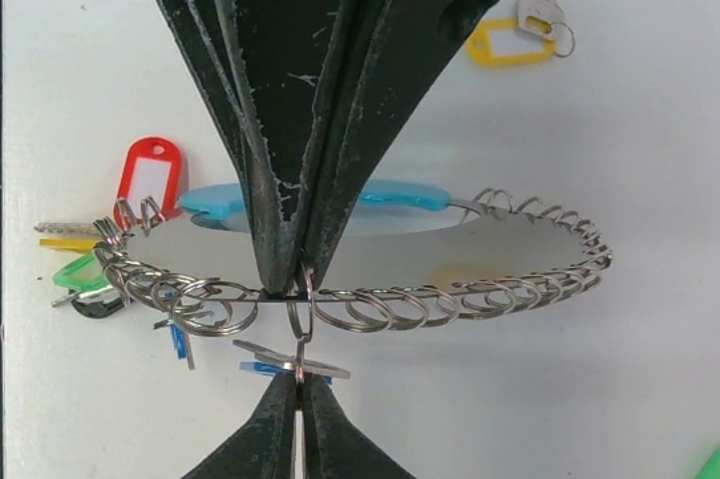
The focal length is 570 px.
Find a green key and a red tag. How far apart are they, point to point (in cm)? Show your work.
Green key: at (716, 478), depth ≈ 29.8 cm
Red tag: at (153, 162), depth ≈ 24.2 cm
Difference across the image ≈ 31.9 cm
Depth difference = 29.8 - 24.2 = 5.6 cm
Distance = √(difference across the image² + depth difference²) = √(31.9² + 5.6²) = 32.4 cm
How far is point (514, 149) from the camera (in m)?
0.280
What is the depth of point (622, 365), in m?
0.292
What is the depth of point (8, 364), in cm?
23.1
